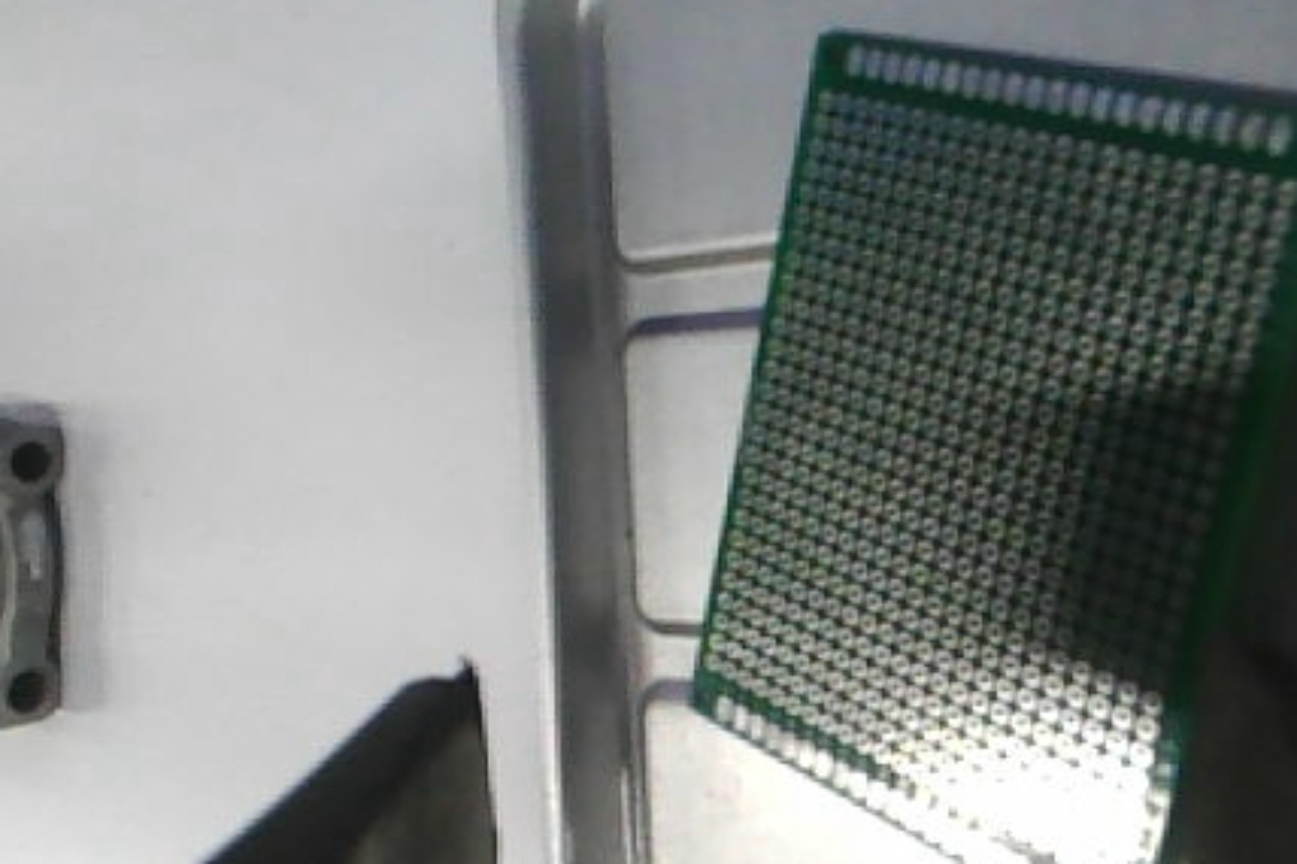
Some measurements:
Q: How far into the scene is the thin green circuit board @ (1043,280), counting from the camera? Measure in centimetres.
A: That's 14.9 cm.
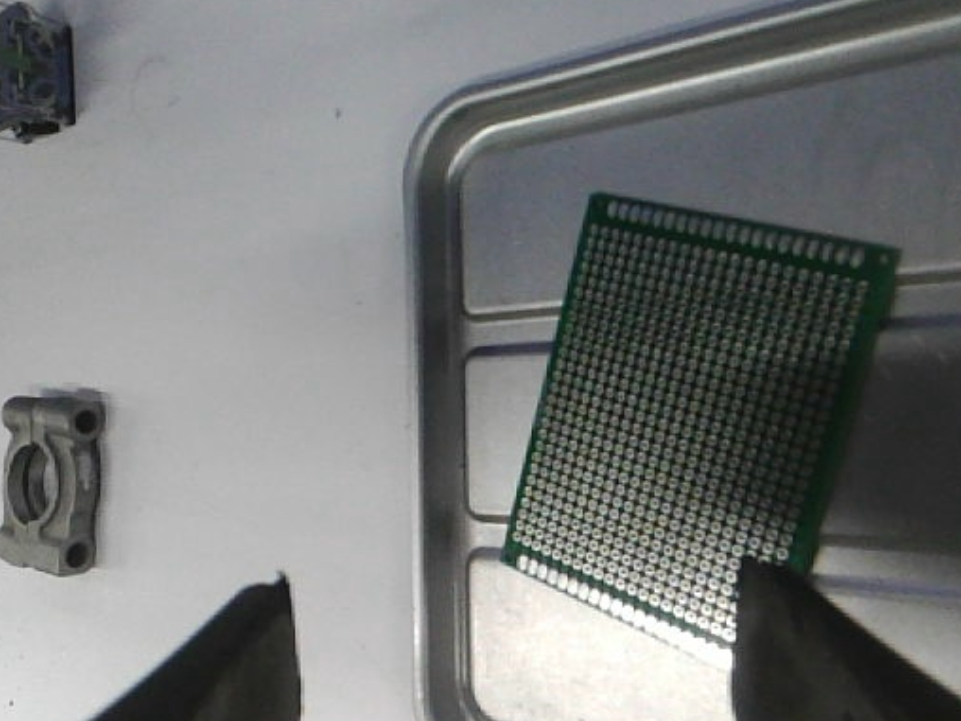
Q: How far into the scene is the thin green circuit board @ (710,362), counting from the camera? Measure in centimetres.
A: That's 17.4 cm.
